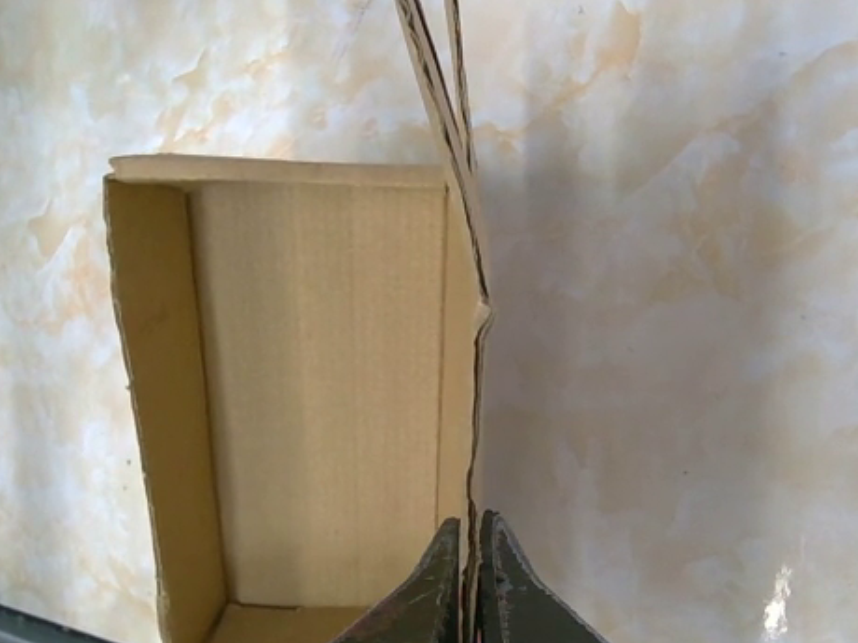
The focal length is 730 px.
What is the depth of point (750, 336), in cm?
23.2
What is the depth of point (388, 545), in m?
0.288
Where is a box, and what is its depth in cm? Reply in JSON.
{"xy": [299, 302], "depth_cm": 25.1}
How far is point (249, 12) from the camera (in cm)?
32.3
